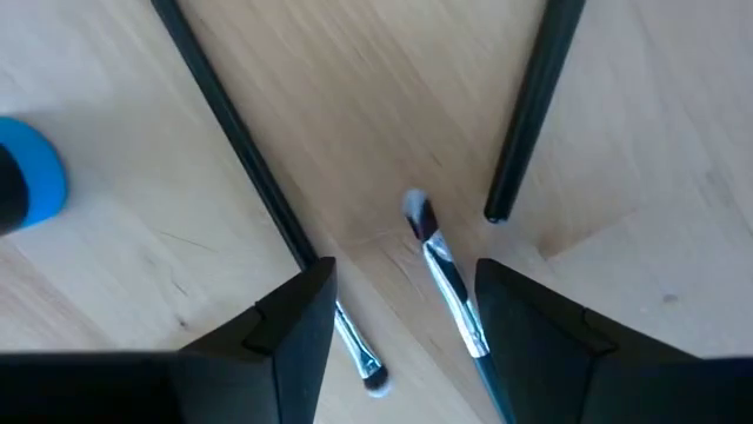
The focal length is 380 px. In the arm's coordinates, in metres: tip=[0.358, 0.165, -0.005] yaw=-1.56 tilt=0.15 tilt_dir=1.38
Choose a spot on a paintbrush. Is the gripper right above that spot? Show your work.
Paintbrush: pixel (417, 205)
Where the gripper would land: (412, 266)
Offset right in the image ≈ 0.000 m
Offset up in the image ≈ 0.020 m
Image right, in the arm's axes = (cos(yaw), sin(yaw)) = (cos(-1.56), sin(-1.56)) = (0.011, -1.000)
Image up, in the arm's axes = (-sin(yaw), cos(yaw)) = (1.000, 0.011)
Move = offset right × image right + offset up × image up = 0.000 × (0.011, -1.000) + 0.020 × (1.000, 0.011) = (0.020, 0.000) m
Target = tip + move = (0.358, 0.165) + (0.020, 0.000) = (0.378, 0.165) m
Length of the move = √(0.020² + 0.000²) = 0.02000 m
Lined up (within 0.02 m)? 0.02000 ≥ 0.02, so no
